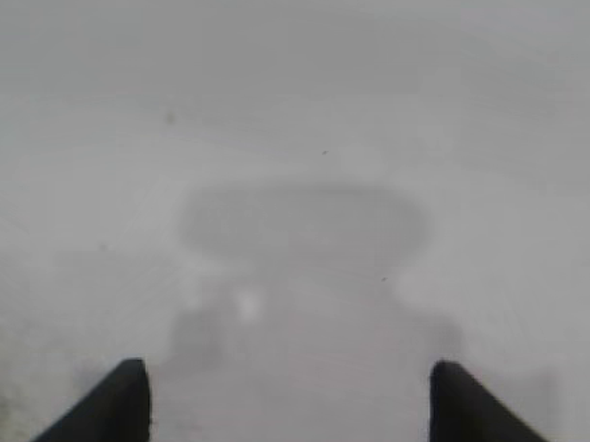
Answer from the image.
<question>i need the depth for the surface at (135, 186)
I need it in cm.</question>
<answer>Around 26.8 centimetres.</answer>
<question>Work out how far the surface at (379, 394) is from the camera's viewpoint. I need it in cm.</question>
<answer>About 25.7 centimetres from the camera.</answer>
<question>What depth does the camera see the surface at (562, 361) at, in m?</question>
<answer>0.258 metres.</answer>
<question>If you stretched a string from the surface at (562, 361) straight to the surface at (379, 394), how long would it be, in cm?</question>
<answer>Around 6.9 centimetres.</answer>
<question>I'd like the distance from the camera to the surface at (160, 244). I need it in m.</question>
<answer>Maybe 0.265 metres.</answer>
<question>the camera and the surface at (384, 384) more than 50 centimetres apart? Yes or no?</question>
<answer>No</answer>
